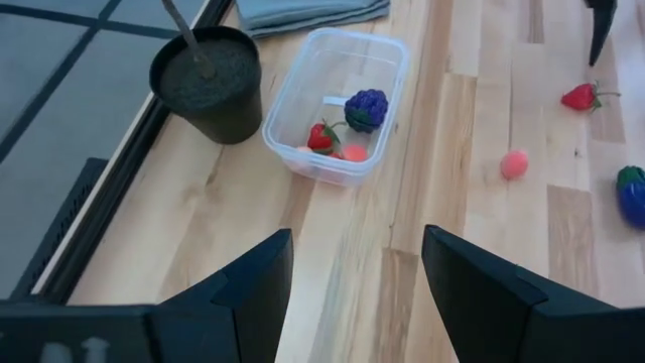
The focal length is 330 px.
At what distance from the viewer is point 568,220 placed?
1.163ft

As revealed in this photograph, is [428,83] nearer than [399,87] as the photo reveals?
No

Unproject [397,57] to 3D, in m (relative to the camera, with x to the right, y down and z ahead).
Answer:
(0.082, -0.145, 0.372)

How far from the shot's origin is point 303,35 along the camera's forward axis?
49.8cm

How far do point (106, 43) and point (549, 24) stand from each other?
2.08 m

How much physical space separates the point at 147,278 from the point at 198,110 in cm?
19.1

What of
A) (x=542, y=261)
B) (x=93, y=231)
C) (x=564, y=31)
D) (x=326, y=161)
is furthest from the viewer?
(x=564, y=31)

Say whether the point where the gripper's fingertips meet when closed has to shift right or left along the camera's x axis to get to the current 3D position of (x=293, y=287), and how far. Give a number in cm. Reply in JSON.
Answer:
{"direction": "left", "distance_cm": 4.4}

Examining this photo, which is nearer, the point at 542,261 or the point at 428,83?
the point at 542,261

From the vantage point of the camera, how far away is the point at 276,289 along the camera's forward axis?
0.09 metres

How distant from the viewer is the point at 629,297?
319mm

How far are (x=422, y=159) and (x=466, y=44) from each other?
208 mm

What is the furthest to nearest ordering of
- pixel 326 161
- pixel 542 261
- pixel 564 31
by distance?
pixel 564 31 → pixel 542 261 → pixel 326 161

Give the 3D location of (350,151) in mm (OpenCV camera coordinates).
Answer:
(28, -37, 368)

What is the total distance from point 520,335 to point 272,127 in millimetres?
295

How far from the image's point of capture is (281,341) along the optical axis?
0.32 m

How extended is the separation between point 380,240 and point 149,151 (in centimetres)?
31.5

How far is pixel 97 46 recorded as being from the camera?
1766mm

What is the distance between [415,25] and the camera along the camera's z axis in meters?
0.49

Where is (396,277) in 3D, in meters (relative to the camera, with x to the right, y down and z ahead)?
(0.074, 0.097, 0.340)

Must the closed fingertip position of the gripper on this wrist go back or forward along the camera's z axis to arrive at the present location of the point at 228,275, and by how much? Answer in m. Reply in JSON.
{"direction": "back", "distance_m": 0.038}

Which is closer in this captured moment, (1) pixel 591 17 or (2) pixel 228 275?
(2) pixel 228 275

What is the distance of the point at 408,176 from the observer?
0.39 m

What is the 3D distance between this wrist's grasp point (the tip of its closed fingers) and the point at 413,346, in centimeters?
25.5

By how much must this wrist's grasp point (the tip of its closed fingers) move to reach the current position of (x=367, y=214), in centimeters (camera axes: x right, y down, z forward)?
(3.7, 1.4, 26.1)

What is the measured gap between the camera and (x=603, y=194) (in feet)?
1.20

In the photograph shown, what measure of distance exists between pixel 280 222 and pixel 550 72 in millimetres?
416
